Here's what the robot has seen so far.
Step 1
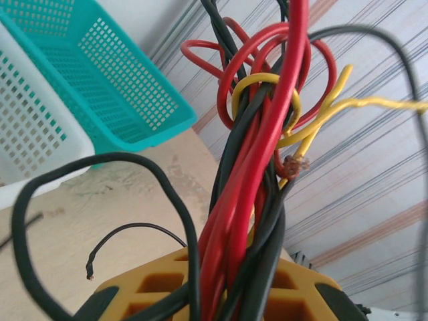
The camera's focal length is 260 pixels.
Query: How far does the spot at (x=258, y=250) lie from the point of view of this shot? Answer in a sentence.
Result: The spot at (x=258, y=250) lies at roughly 2.6 in from the camera.
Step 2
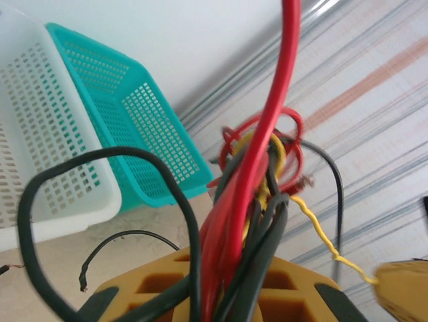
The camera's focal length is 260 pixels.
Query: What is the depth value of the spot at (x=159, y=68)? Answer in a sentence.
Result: The spot at (x=159, y=68) appears at a camera distance of 28.6 in.
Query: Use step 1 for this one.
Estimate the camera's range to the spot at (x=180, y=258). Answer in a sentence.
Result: Looking through the camera, the spot at (x=180, y=258) is about 3.1 in away.
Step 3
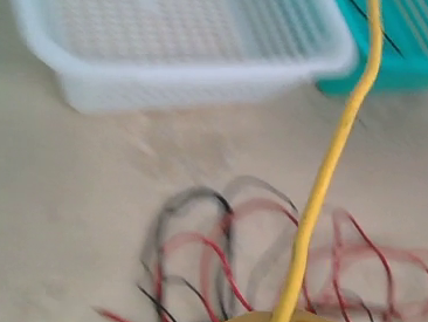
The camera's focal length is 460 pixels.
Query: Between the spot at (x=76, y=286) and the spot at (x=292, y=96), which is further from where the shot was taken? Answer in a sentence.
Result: As for the spot at (x=292, y=96) and the spot at (x=76, y=286), the farther away is the spot at (x=292, y=96).
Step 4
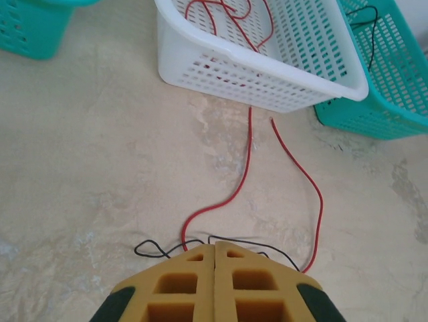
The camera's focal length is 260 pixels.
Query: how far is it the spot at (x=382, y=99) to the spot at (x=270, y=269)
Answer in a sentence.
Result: The real-world distance between the spot at (x=382, y=99) and the spot at (x=270, y=269) is approximately 12.9 in.
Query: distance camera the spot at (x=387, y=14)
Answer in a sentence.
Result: Measured from the camera, the spot at (x=387, y=14) is 21.7 in away.
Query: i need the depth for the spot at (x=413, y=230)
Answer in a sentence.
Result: The camera's distance to the spot at (x=413, y=230) comes out to 17.2 in.
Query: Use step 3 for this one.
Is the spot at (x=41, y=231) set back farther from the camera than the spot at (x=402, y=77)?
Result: No
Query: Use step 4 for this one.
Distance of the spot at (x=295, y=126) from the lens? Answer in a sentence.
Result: From the lens, the spot at (x=295, y=126) is about 15.2 in away.
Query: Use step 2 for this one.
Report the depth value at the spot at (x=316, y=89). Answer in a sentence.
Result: The image puts the spot at (x=316, y=89) at a depth of 28.6 in.
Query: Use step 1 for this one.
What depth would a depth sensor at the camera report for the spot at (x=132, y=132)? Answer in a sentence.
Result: Measured from the camera, the spot at (x=132, y=132) is 20.7 in away.
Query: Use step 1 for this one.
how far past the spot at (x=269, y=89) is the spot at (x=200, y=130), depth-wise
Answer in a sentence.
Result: The additional distance from the camera to the spot at (x=200, y=130), beyond the spot at (x=269, y=89), is 28.7 in.
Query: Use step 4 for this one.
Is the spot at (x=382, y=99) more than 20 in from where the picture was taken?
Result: No
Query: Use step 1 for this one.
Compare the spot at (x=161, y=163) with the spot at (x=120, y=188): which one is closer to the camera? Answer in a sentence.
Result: Out of the spot at (x=161, y=163) and the spot at (x=120, y=188), closest to the camera is the spot at (x=120, y=188).
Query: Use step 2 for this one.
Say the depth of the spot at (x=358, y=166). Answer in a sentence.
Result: From the lens, the spot at (x=358, y=166) is about 26.0 in away.
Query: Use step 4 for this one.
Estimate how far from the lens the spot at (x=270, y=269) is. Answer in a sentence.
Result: The distance between the lens and the spot at (x=270, y=269) is 2.8 in.
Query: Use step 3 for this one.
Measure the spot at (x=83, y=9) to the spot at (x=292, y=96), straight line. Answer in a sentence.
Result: Going straight from the spot at (x=83, y=9) to the spot at (x=292, y=96) covers 8.6 in.
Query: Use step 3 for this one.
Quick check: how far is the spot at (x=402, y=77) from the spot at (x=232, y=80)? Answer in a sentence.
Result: Measured point to point, the spot at (x=402, y=77) and the spot at (x=232, y=80) are 9.5 in apart.
